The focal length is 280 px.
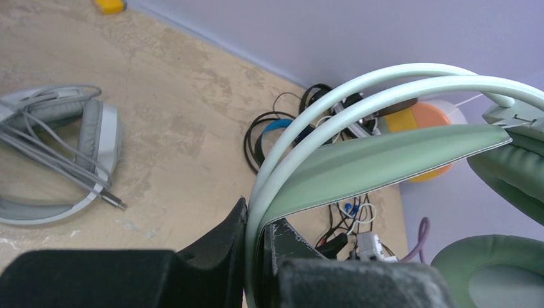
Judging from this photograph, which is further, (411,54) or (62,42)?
(411,54)

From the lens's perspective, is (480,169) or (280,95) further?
(280,95)

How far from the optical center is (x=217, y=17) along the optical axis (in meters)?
0.634

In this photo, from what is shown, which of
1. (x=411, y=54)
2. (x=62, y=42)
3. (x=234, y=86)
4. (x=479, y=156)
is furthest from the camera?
(x=411, y=54)

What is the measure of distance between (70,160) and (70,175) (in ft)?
0.089

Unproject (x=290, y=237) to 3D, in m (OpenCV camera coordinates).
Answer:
(0.005, 0.027, 0.091)

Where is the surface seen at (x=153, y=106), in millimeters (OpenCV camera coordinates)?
(-243, -98, 541)

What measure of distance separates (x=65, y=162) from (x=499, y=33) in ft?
3.046

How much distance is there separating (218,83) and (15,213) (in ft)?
1.429

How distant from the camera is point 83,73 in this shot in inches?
19.13

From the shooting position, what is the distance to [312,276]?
3.2 cm

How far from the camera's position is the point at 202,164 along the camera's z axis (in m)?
0.563

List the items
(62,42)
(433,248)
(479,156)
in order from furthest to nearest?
(433,248) → (62,42) → (479,156)

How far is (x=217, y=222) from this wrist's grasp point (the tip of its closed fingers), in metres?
0.425

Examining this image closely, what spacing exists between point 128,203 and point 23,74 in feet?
0.859

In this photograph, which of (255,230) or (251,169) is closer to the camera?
(255,230)

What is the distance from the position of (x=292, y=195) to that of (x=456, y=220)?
0.917 m

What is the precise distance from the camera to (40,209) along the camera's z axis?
37.0 cm

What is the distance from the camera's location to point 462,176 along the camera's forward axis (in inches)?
33.37

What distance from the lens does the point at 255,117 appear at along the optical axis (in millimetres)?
682

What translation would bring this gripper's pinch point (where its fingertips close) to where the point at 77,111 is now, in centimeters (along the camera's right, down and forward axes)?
(-27.7, -8.9, 24.3)

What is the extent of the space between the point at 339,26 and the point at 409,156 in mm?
633

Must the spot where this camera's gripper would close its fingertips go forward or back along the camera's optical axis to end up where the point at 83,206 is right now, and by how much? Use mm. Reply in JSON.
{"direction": "forward", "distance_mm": 241}

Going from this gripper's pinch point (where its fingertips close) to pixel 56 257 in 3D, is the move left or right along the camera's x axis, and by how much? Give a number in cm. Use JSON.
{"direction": "left", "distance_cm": 1.9}

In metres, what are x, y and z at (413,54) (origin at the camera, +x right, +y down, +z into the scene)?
(0.365, -0.272, 0.728)

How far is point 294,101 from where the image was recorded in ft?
2.559

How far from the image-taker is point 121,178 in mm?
470
